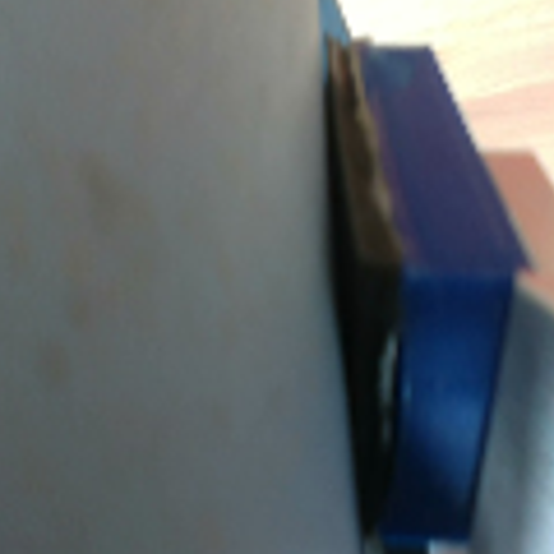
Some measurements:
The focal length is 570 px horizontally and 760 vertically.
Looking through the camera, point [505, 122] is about 440mm away.
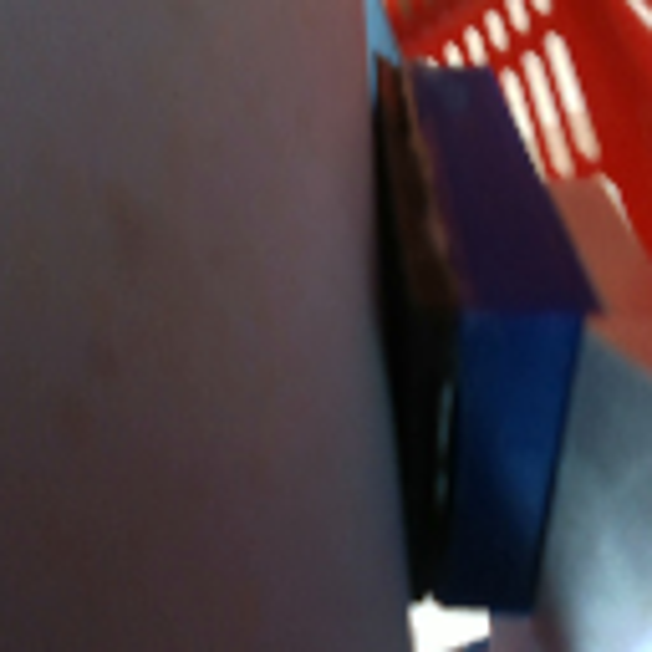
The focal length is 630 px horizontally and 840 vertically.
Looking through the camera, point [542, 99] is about 617mm away.
